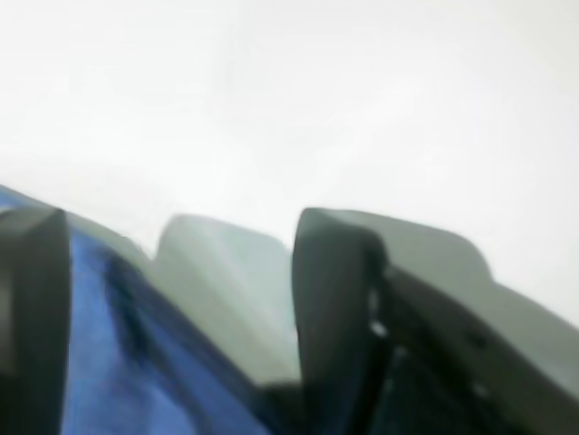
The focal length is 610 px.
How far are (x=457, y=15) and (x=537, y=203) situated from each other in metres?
0.04

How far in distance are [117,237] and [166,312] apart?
2.5 centimetres

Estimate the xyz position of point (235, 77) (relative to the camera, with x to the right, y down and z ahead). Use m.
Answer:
(-0.012, -0.029, 0.133)

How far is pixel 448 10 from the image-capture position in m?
0.11

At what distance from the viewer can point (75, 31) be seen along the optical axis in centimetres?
15.6

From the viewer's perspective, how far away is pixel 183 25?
0.14 metres

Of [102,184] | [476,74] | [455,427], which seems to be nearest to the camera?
[455,427]

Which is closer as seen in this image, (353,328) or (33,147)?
(353,328)

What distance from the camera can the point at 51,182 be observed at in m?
0.16

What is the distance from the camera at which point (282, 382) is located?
0.12m

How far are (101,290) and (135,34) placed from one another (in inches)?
2.42

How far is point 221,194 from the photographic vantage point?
0.13 m

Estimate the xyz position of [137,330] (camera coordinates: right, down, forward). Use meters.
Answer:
(-0.035, 0.026, 0.137)

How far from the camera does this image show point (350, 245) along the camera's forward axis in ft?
0.30

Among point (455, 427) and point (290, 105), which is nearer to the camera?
point (455, 427)

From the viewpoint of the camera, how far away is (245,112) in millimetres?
131

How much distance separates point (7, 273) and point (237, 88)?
7.0 cm

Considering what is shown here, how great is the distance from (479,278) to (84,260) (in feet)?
0.30

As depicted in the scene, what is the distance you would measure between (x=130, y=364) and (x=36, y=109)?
76 millimetres

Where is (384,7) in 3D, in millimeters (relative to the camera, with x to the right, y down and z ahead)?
(16, -37, 118)

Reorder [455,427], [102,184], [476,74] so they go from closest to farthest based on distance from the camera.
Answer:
[455,427] → [476,74] → [102,184]

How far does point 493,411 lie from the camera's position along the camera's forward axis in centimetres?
6.5

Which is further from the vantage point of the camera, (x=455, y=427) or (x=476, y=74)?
(x=476, y=74)
